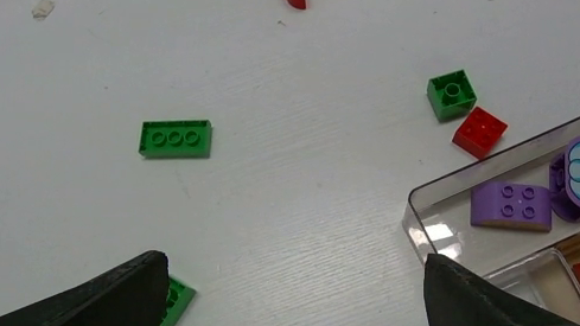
<question>Which half of the frame is the worse place to drop a tool that must not touch the small green brick at column 165, row 139, right or left?</question>
<answer>Left.</answer>
<question>Suppose the picture is rotated 360 degrees. Which side of the gripper would the small green brick at column 165, row 139 then be on, left or right?</question>
<answer>Left.</answer>
